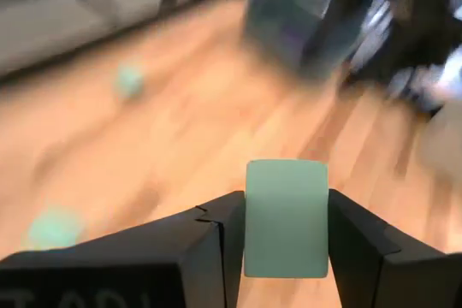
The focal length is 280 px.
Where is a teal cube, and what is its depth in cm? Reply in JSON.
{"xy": [286, 253], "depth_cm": 9.7}
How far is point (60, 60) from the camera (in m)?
0.361
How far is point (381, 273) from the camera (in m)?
0.061
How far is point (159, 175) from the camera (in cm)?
32.2
